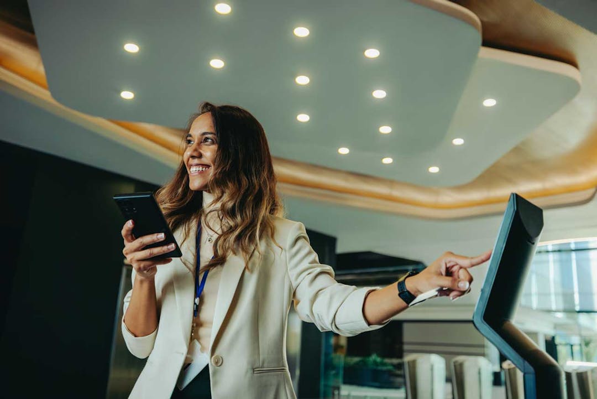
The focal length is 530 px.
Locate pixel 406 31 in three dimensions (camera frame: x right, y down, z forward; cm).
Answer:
(67, -104, 329)

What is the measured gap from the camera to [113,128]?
18.5 feet

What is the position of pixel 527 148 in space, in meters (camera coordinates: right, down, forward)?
(2.81, -0.63, 6.51)

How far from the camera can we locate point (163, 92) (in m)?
4.39

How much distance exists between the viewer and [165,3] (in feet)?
10.2

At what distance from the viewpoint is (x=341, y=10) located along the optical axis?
10.2ft

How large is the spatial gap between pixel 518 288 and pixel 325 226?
26.6 feet

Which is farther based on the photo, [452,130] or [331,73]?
[452,130]

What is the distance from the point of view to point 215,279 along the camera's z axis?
1.30 m

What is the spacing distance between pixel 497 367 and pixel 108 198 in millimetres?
7029

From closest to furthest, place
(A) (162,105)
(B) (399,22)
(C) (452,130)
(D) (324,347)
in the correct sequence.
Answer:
(B) (399,22)
(A) (162,105)
(C) (452,130)
(D) (324,347)

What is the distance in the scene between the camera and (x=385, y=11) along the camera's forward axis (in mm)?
3102

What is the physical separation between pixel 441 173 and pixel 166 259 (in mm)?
5916

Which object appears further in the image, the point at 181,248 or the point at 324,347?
the point at 324,347

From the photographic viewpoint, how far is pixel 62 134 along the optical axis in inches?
218

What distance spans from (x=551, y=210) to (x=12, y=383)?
7139mm

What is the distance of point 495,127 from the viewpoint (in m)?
5.25

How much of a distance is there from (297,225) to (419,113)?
11.1 feet

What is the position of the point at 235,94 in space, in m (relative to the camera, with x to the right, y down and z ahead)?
(-0.52, -0.87, 4.40)

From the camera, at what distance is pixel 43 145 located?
5.88 meters

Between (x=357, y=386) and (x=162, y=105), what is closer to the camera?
(x=162, y=105)

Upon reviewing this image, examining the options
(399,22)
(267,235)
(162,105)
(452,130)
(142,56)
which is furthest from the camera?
(452,130)

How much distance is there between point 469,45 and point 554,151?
3.81m
